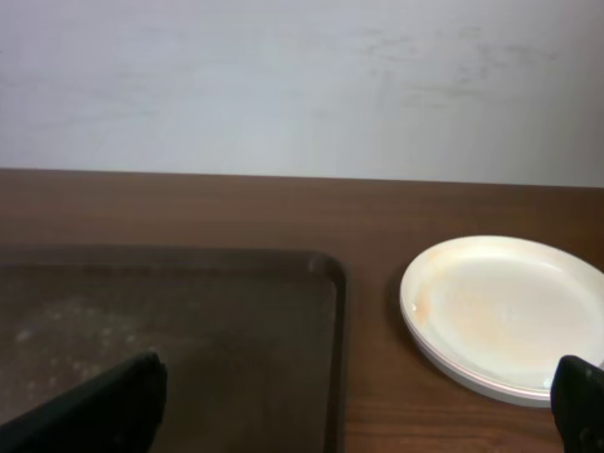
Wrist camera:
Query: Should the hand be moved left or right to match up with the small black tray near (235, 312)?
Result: Left
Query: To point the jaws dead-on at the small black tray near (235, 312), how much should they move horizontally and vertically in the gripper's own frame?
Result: Left 0.107 m, then down 0.148 m
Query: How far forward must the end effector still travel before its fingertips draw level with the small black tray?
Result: 0.221 m
